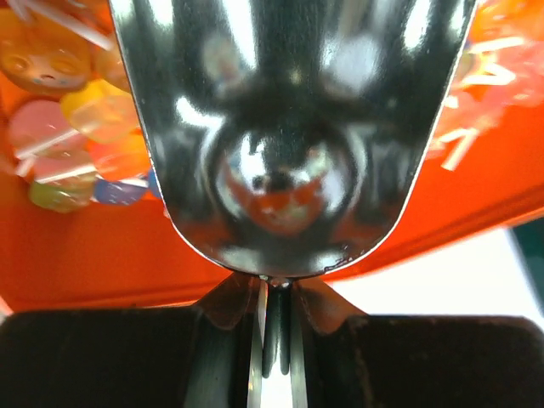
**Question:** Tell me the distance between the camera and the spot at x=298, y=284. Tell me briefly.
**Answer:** 0.095 m, roughly.

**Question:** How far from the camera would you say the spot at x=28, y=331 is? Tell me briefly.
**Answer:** Estimated at 0.033 m.

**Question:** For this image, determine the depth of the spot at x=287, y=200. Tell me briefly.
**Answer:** 0.082 m or so.

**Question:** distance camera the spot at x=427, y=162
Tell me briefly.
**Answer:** It's roughly 0.171 m from the lens.

